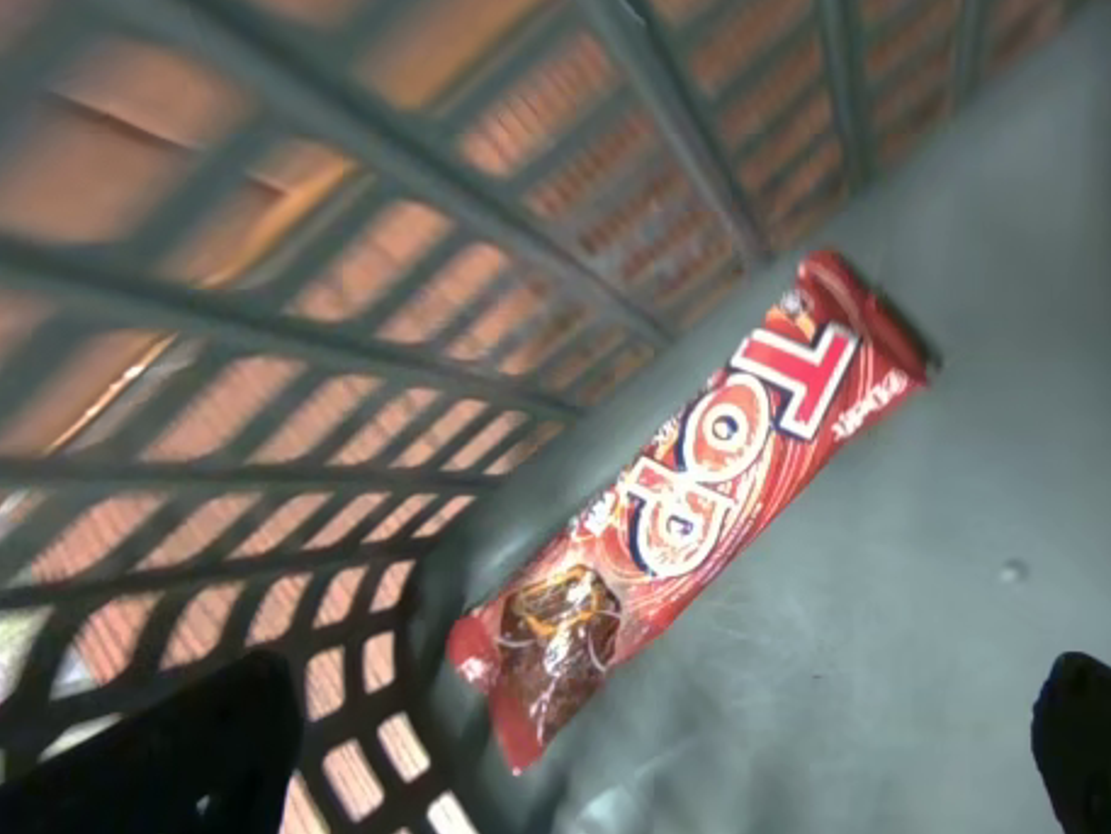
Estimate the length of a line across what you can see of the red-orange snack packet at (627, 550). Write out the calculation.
Actual size ≈ 17.5 cm
Edges: (482, 691), (880, 306)
Apparent size = √((880 - 482)² + (691 - 306)²) = 554 px
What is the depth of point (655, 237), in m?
0.178
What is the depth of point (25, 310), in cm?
9.1
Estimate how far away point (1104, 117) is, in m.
0.224
